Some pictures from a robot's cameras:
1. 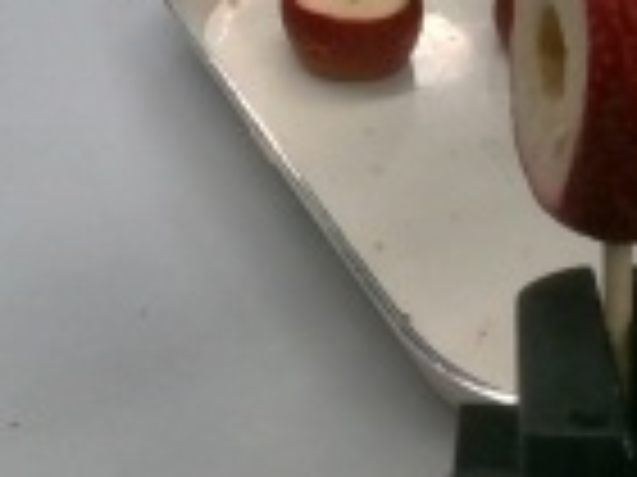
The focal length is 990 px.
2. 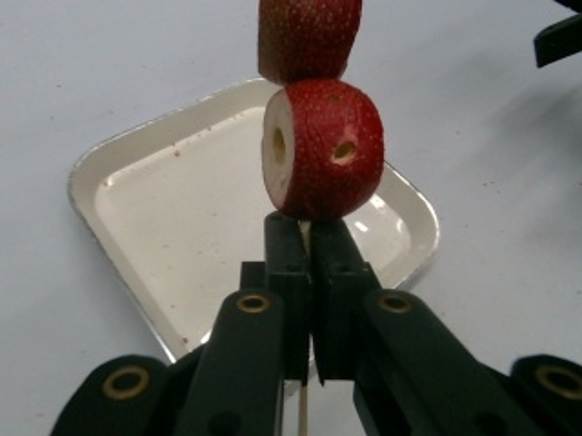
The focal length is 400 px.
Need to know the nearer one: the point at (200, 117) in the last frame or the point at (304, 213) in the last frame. The point at (304, 213) in the last frame.
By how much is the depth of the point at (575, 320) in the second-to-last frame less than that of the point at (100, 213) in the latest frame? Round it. 0.11 m.
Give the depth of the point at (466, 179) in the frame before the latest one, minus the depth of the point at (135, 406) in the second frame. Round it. 0.14 m.
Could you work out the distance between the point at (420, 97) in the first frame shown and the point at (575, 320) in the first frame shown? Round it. 0.13 m.
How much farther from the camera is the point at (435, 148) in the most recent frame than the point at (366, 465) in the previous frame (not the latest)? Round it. 0.12 m.
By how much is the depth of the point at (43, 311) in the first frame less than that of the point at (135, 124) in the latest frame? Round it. 0.06 m.
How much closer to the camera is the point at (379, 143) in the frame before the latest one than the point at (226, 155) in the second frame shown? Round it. 0.03 m.
